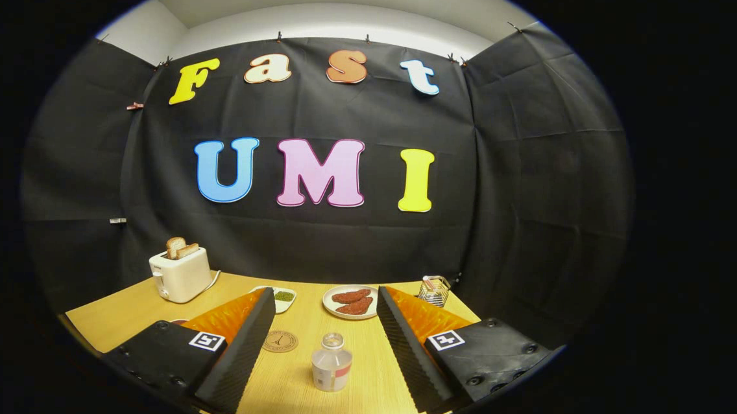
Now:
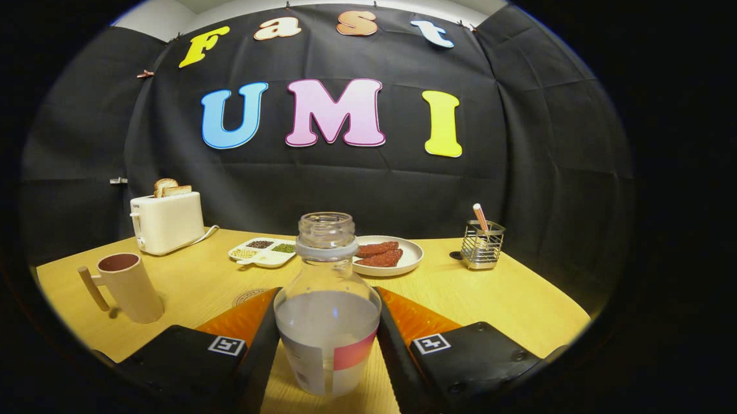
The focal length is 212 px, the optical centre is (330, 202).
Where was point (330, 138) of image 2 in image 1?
[316, 200]
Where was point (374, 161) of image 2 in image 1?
[353, 218]
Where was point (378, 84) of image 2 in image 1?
[361, 145]
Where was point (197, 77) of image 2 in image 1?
[189, 121]
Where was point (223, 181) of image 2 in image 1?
[220, 231]
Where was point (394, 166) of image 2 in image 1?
[370, 223]
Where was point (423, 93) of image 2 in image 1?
[402, 152]
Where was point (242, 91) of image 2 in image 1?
[234, 145]
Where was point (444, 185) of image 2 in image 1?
[413, 236]
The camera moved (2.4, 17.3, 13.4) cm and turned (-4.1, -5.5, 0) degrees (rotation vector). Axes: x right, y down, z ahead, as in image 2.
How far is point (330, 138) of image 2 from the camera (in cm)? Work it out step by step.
In image 1: (316, 200)
Lens distortion: too large to triangulate
Depth by eye ≈ 69.5 cm
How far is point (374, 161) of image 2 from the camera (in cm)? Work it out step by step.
In image 1: (353, 218)
Lens distortion: too large to triangulate
Depth by eye ≈ 69.4 cm
